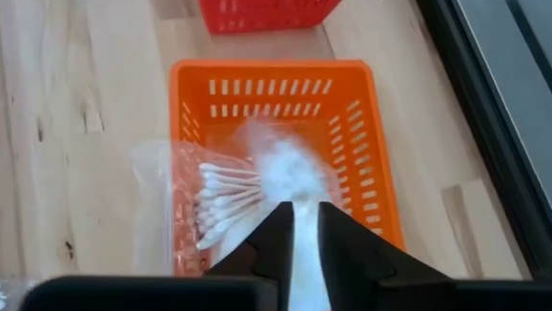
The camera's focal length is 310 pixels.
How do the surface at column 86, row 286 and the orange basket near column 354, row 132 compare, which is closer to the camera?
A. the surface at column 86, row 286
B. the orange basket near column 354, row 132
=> A
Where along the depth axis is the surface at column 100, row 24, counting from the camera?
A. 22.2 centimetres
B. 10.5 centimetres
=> A
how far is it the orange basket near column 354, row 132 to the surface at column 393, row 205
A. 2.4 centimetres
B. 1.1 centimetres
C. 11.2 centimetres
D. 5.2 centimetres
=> D
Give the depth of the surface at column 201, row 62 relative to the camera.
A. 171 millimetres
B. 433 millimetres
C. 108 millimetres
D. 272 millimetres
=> A
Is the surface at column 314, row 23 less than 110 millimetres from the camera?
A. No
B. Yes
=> A
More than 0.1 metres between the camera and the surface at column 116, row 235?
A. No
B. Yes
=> B
